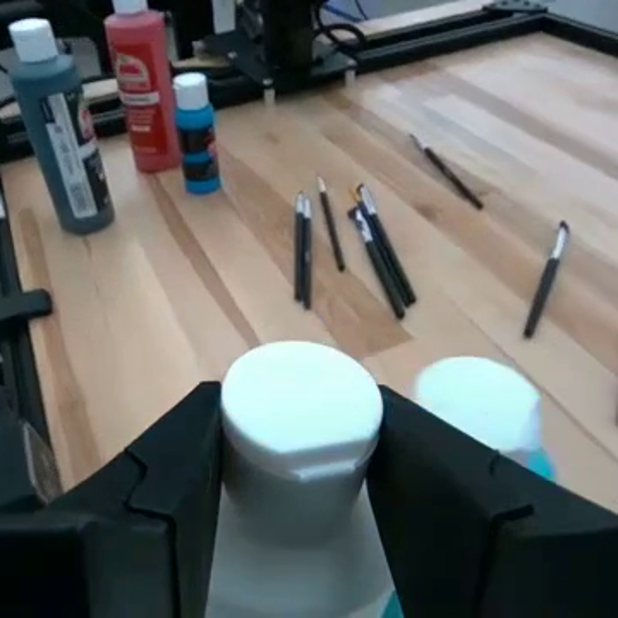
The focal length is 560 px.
**Question:** To get the paint bottle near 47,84 over to the white cap near 299,392, would it have to go right or left in the image?
**Answer:** right

**Question:** Is the white cap near 299,392 too wide for the jaws at an opening of 1 centimetre?
**Answer:** yes

**Question:** Is the paint bottle closer to the camera or farther from it than the white cap near 299,392?
**Answer:** farther

**Question:** When the paint bottle is moved to the white cap near 299,392, is the motion up or down in the image?
**Answer:** down

